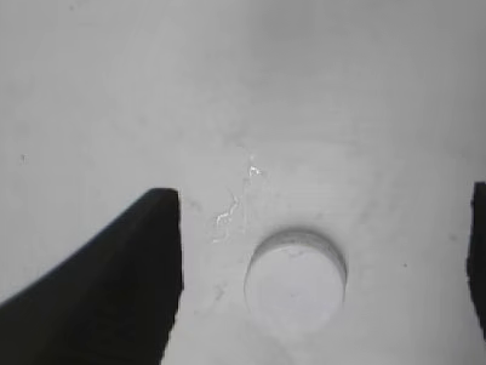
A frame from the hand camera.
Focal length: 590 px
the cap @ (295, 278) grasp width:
4.0 centimetres
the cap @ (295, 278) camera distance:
23.4 centimetres
